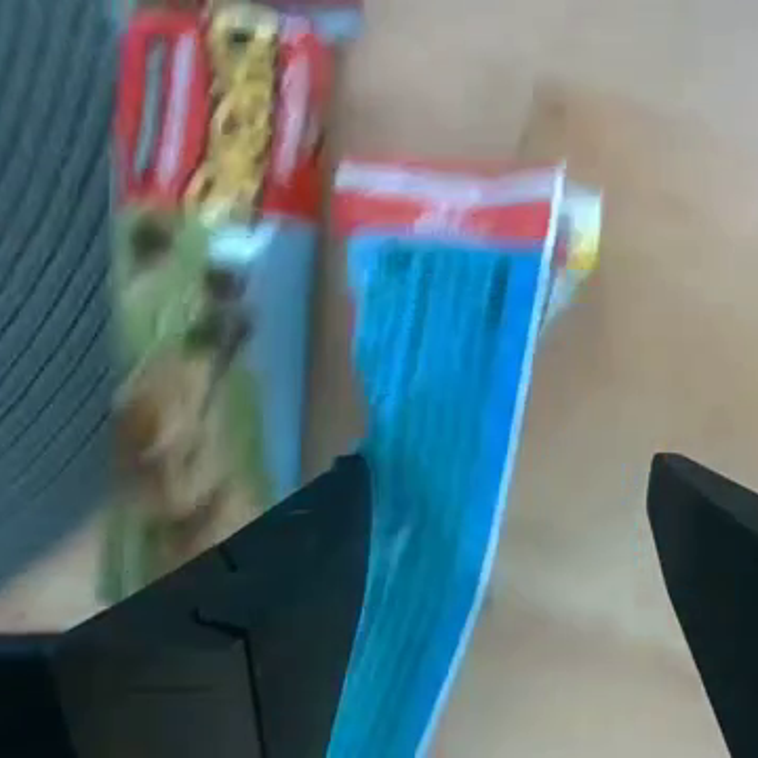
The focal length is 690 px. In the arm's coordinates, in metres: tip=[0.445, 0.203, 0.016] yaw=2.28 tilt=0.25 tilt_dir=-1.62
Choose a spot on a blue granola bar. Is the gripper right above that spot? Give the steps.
Blue granola bar: at (432, 401)
Spot straight below the gripper: (538, 453)
Gap right in the picture ≈ -0.015 m
Gap up in the picture ≈ 0.015 m
Picture right, in the arm's axes = (cos(yaw), sin(yaw)) = (cos(2.28), sin(2.28)) = (-0.651, 0.759)
Picture up, in the arm's axes = (-sin(yaw), cos(yaw)) = (-0.759, -0.651)
Move = gap right · picture right + gap up · picture up = -0.015 · (-0.651, 0.759) + 0.015 · (-0.759, -0.651) = (-0.002, -0.021) m
Target = tip + move = (0.445, 0.203) + (-0.002, -0.021) = (0.443, 0.182) m
Length of the move = √((-0.002)² + (-0.021)²) = 0.021 m
Lined up (within 0.02 m)? 0.021 ≥ 0.02, so no
